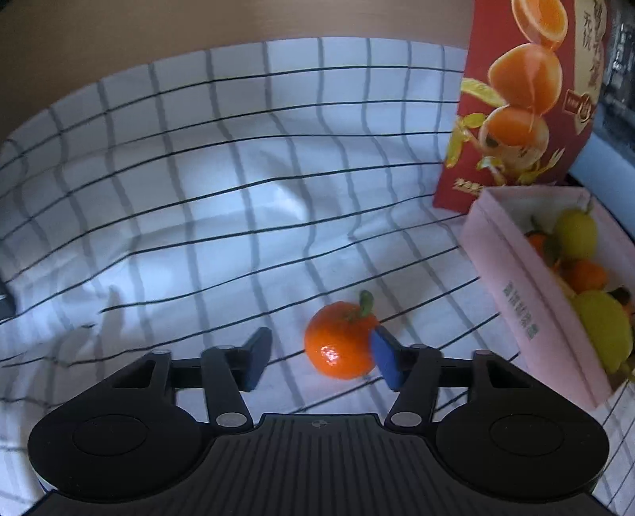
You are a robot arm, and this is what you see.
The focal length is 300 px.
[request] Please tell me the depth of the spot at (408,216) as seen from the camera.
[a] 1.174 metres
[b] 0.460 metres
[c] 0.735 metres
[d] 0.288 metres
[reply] d
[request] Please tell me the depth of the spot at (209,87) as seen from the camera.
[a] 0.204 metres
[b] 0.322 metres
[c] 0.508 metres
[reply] a
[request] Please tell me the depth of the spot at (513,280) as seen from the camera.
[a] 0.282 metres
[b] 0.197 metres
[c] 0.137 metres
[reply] b
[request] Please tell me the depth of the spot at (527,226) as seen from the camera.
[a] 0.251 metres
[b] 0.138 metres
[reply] a
